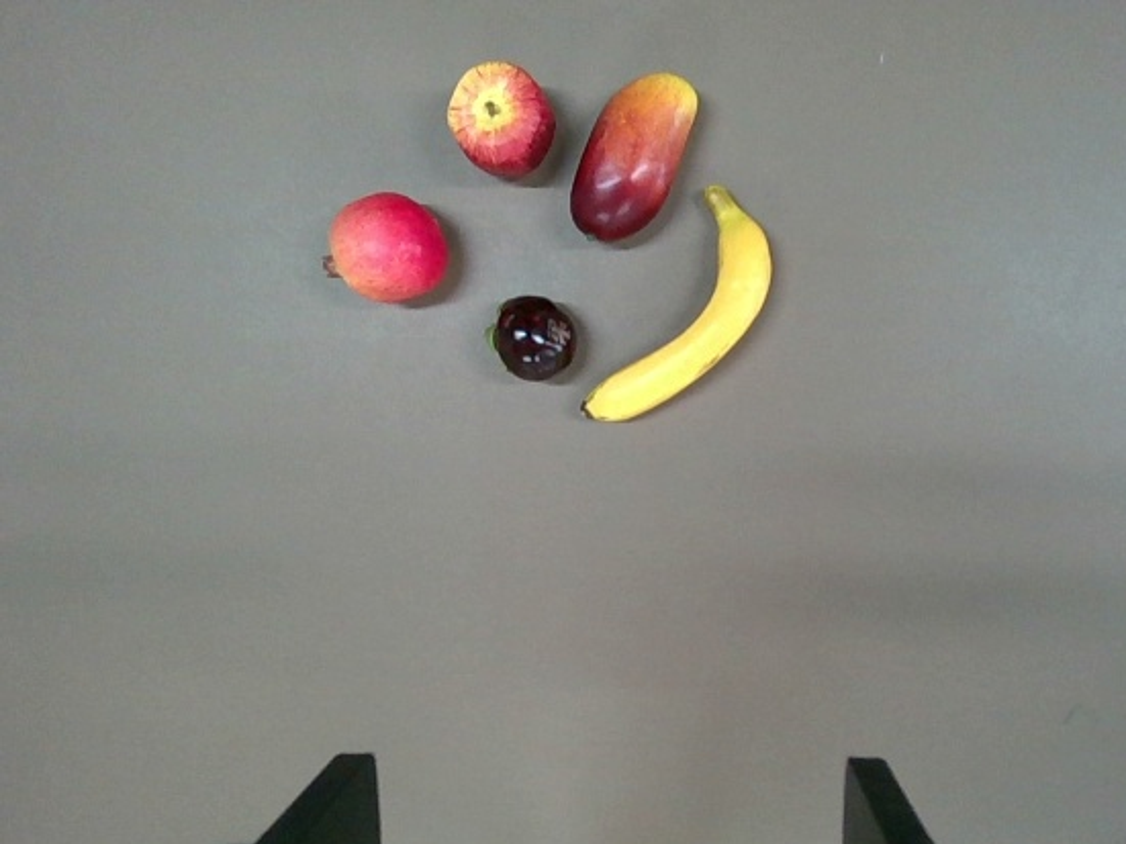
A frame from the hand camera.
Would the red-and-yellow mango-like fruit located at (630, 156) turn out too wide for fingers spreading to 100 mm? Format: JSON -> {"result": false}
Taking the plainer pinkish-red fruit located at (387, 246) as the fixed target, in which direction, right or left, must the red-and-yellow mango-like fruit located at (630, 156) travel within the frame? Format: JSON -> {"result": "left"}
The banana: which way does the plainer pinkish-red fruit located at (387, 246) have to move to get there, right or left? Format: JSON -> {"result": "right"}
In this photo, which way must the banana travel vertically to reach the red-and-yellow mango-like fruit located at (630, 156): up or down? Format: JSON -> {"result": "up"}
